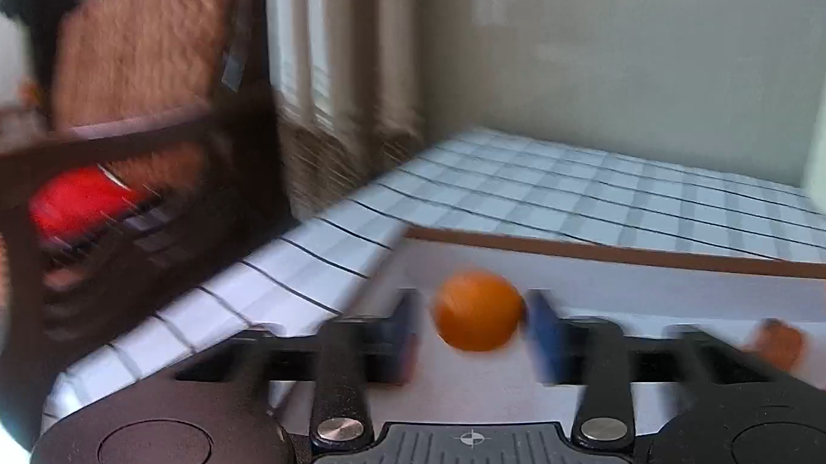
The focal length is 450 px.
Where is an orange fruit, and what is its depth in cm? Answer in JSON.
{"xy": [478, 309], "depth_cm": 13.9}
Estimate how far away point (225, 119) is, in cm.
57.1
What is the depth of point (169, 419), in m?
0.054
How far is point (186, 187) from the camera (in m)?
0.640
